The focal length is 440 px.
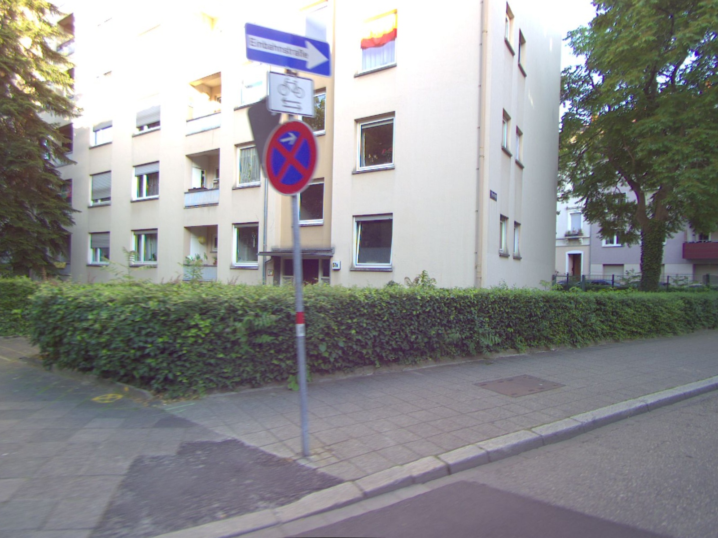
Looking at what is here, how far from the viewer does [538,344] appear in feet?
29.7

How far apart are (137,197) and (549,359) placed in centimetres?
1768

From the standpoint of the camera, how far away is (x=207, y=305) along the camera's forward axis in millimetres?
5014

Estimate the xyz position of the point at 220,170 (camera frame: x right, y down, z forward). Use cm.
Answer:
(-512, -352, 1609)

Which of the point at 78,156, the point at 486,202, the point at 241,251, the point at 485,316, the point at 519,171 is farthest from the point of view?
the point at 78,156

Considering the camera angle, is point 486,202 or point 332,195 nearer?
point 486,202

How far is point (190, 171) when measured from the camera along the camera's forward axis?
17725 millimetres

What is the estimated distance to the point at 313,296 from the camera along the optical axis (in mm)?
5757

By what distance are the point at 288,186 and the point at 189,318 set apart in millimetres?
2209

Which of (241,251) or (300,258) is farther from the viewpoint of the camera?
(241,251)

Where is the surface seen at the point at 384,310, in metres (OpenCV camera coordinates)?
(0.37, 0.59, 6.49)

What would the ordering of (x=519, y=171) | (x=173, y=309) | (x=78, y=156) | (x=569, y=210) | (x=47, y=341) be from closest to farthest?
1. (x=173, y=309)
2. (x=47, y=341)
3. (x=519, y=171)
4. (x=78, y=156)
5. (x=569, y=210)

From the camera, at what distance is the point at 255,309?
209 inches

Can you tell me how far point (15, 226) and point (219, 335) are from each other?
17.2 metres

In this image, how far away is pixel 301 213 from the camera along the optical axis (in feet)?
52.9

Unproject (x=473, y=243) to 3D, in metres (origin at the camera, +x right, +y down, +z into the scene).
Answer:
(2.84, -0.62, 11.22)

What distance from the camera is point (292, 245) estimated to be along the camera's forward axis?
48.0 ft

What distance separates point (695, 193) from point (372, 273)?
30.1 feet

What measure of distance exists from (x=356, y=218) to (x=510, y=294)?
19.9 feet

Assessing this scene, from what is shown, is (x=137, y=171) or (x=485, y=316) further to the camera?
(x=137, y=171)

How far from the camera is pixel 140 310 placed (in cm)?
474

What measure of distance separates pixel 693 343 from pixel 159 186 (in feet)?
59.7

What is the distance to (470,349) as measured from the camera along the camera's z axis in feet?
26.0
